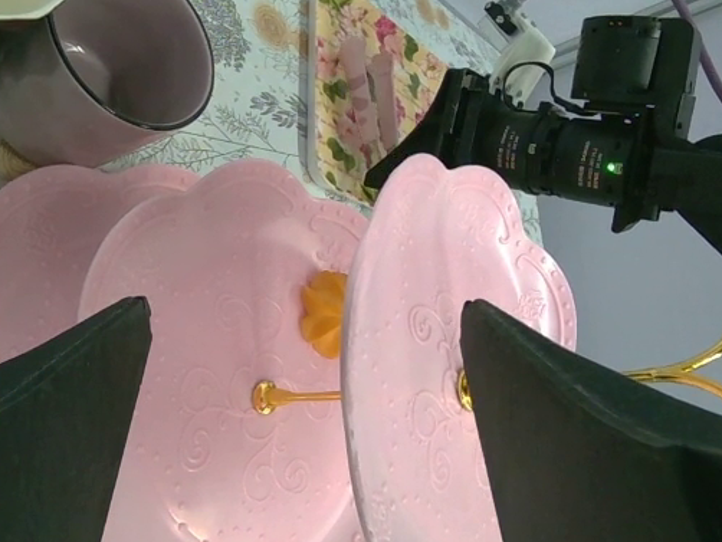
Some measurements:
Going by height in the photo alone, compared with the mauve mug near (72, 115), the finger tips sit lower.
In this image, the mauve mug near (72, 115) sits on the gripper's left.
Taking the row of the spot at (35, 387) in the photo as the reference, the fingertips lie above it.
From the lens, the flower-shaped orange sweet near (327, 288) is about 295 millimetres away.
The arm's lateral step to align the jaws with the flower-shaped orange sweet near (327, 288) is 8 millimetres right.
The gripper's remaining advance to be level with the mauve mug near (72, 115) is 135 millimetres.
